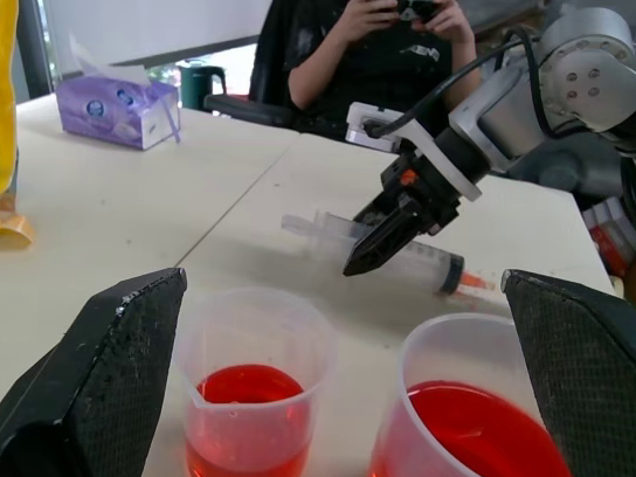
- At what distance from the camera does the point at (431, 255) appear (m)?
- ~0.386 m.
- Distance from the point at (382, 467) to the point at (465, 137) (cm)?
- ~24.2 cm.
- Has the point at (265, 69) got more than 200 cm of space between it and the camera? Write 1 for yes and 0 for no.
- 0
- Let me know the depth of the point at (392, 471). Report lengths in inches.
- ~7.1 in.
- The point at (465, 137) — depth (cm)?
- ~34.2 cm.
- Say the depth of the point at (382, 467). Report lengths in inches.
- ~7.4 in.
